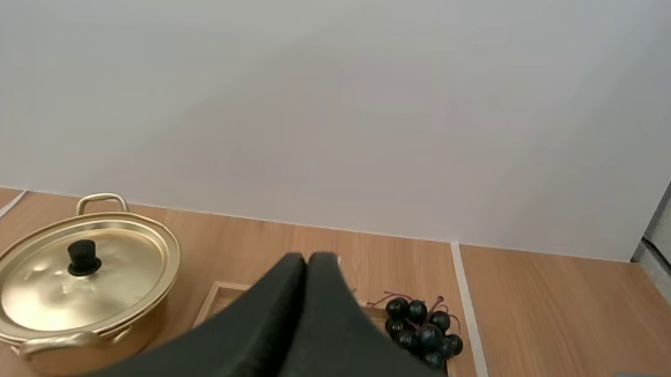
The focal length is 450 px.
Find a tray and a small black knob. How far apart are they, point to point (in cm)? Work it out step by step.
Tray: pixel (225, 292), depth ≈ 49.2 cm
Small black knob: pixel (86, 263), depth ≈ 41.4 cm
Difference across the image ≈ 11.8 cm
Depth difference = 49.2 - 41.4 = 7.8 cm
Straight-line distance = sqrt(difference across the image^2 + depth difference^2) = sqrt(11.8^2 + 7.8^2) = 14.1 cm
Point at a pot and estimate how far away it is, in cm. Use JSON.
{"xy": [78, 292], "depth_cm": 39.8}
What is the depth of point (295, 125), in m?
0.57
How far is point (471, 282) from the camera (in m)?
0.57
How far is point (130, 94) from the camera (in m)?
0.56
